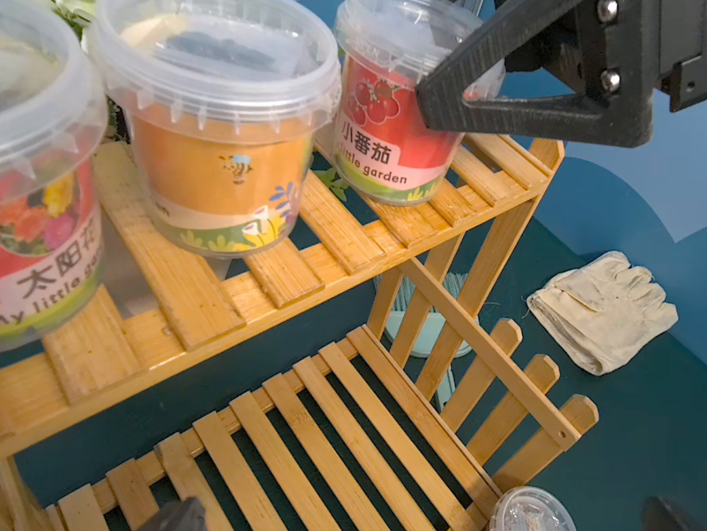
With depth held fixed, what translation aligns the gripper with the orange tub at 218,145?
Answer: 5.7 centimeters to the left, 5.4 centimeters up
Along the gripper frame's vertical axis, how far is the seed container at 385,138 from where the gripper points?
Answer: 4.3 centimeters up
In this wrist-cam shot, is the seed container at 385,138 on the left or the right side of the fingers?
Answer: Left
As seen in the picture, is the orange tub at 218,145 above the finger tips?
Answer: Yes
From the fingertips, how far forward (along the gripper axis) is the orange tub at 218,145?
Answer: Approximately 6.5 centimeters
